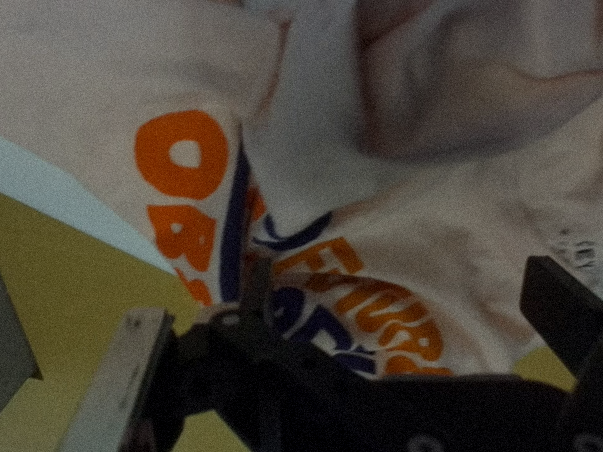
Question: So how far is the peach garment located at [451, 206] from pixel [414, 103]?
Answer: Approximately 5.6cm

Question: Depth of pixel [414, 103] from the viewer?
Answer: Approximately 18.5cm

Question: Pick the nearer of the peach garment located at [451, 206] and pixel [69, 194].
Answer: The peach garment located at [451, 206]

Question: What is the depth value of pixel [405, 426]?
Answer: Approximately 7.2cm

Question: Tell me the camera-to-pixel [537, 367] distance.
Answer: Approximately 48.5cm

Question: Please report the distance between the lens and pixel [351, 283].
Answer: Approximately 24.1cm

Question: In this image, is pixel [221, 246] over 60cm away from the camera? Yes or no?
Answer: No

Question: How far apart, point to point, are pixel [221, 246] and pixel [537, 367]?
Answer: Approximately 40.8cm

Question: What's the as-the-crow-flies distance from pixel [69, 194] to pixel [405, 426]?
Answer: Approximately 24.3cm

